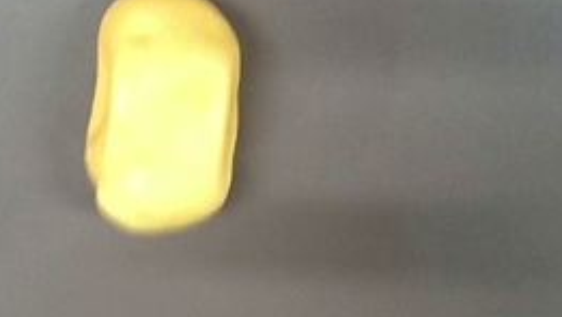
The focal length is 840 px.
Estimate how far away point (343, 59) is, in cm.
33.2
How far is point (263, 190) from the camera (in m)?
0.344
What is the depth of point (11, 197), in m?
0.345
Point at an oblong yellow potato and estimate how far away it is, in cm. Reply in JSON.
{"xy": [162, 126], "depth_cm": 28.9}
